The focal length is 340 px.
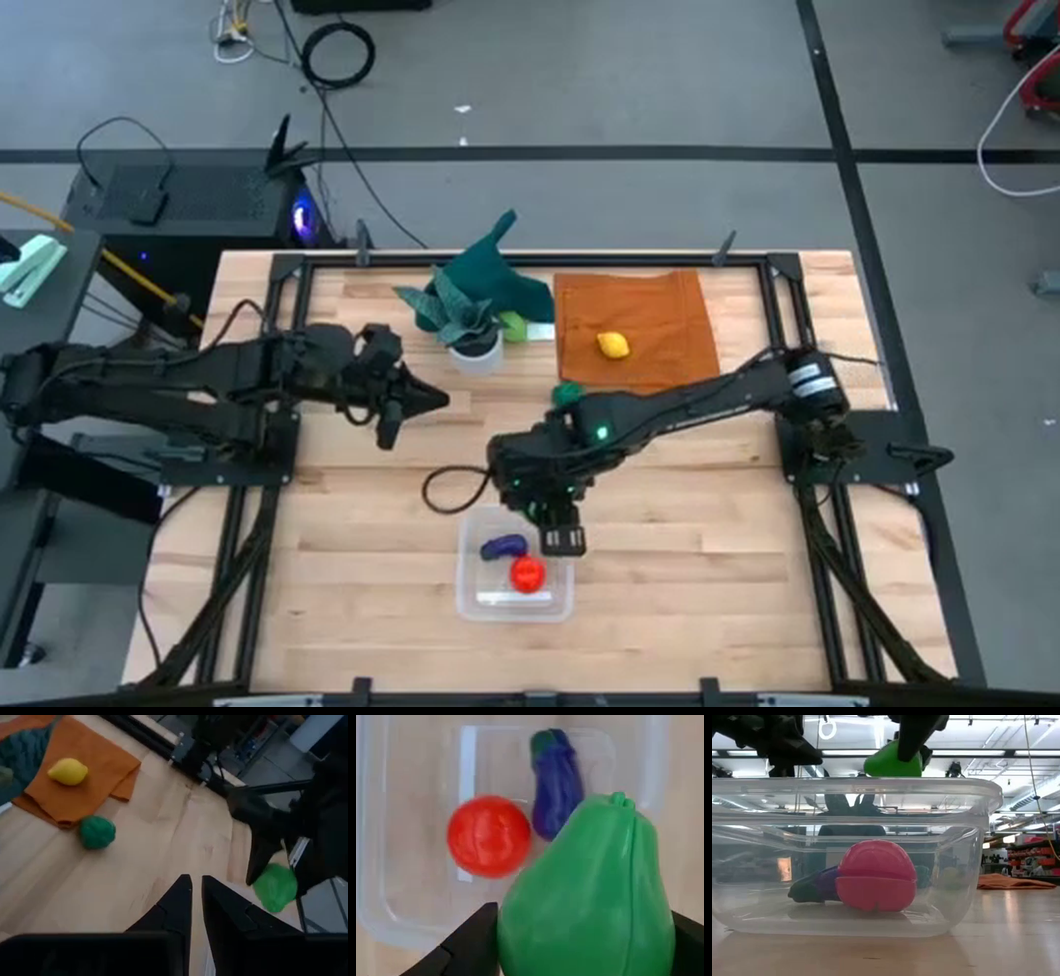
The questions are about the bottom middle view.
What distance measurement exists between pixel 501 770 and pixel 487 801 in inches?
1.65

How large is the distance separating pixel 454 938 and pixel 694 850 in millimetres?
189

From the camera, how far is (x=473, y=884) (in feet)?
0.85

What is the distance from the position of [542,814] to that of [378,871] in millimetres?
153

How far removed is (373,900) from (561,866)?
9.70 inches

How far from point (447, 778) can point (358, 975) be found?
186mm

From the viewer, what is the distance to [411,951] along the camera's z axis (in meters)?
0.28

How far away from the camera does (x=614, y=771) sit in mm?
229

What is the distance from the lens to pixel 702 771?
0.706 feet

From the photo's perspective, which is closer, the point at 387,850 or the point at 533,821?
the point at 533,821

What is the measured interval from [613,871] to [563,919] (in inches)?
0.63

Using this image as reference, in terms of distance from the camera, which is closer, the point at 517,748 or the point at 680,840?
the point at 680,840

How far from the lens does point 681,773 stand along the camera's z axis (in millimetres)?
219

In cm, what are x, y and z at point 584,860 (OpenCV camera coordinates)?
(1.3, 0.4, 8.0)

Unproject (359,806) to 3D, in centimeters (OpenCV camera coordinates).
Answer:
(-13.7, -3.1, 28.2)

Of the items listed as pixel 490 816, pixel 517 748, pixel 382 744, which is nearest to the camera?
pixel 490 816

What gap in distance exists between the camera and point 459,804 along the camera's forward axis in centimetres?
25.9

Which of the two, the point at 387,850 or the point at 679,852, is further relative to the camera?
the point at 387,850

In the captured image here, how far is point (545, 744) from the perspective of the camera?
215 mm

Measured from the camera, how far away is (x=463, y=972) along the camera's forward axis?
0.06 meters

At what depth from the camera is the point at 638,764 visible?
0.23 meters

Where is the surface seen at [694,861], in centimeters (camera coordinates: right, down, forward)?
(11.0, 1.0, 21.8)

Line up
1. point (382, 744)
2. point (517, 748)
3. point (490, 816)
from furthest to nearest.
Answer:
point (382, 744) > point (517, 748) > point (490, 816)
